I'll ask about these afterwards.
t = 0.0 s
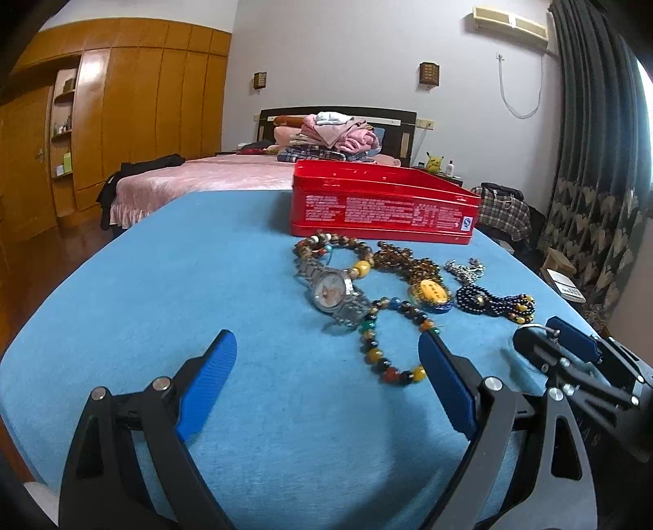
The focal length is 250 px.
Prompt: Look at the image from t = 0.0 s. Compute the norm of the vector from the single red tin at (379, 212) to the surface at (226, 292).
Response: The distance is about 18.4 cm.

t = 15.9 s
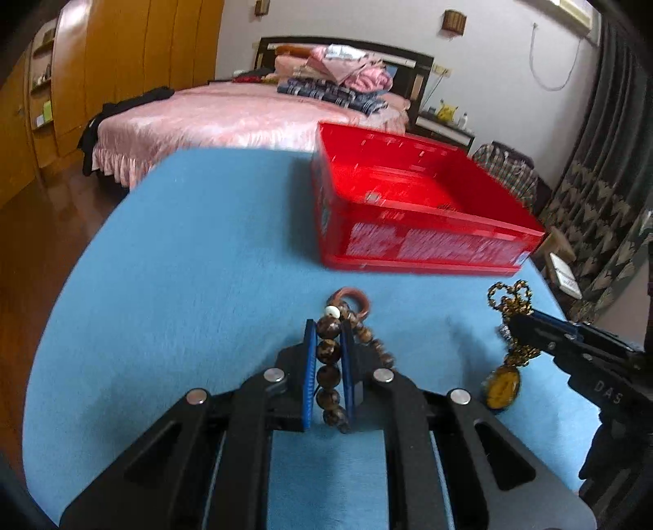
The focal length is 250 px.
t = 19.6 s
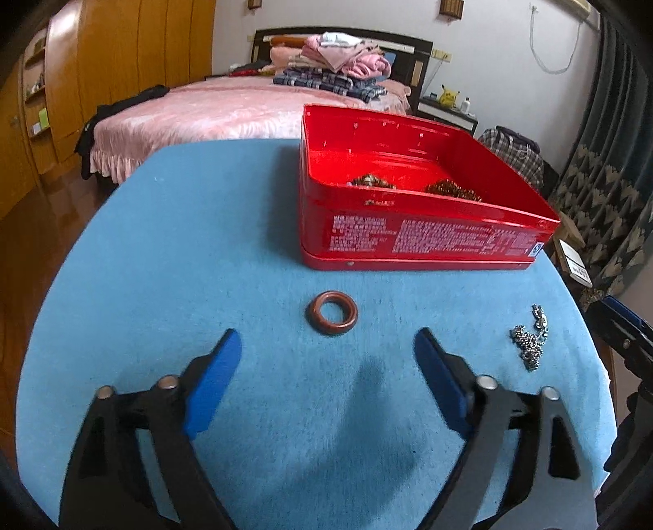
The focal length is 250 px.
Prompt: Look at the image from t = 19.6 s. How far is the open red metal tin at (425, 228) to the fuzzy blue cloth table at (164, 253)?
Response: Around 19.7 cm, point to point.

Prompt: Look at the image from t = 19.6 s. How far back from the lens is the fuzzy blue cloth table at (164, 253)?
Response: 17.1 cm or so.

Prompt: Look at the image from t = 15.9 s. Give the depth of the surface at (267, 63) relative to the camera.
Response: Close to 210.8 cm.

